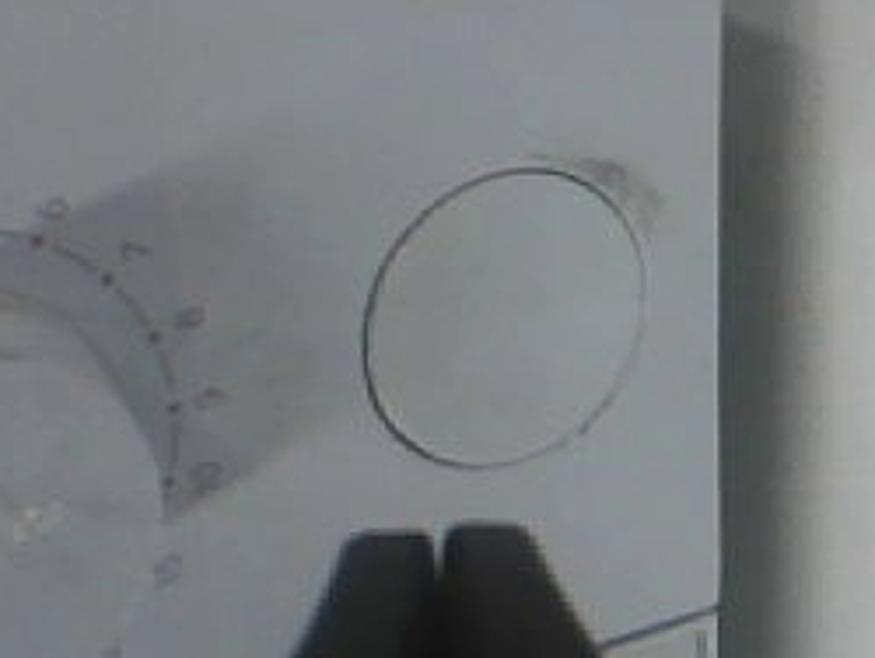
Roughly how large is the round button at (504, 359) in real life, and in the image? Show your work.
Physical size: about 3.5 cm
Edges: (504, 169), (504, 463)
Apparent size = 463 - 169 = 294 px
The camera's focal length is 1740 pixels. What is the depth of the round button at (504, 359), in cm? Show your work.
Distance from the camera = focal length * physical size / apparent size = 1740 * 3.5 / 294 = 20.7 cm
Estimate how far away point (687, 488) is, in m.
0.212
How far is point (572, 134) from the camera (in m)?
0.191
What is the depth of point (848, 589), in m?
0.212
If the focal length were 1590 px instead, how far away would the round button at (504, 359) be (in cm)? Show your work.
Distance from the camera = focal length * physical size / apparent size = 1590 * 3.5 / 294 = 18.9 cm
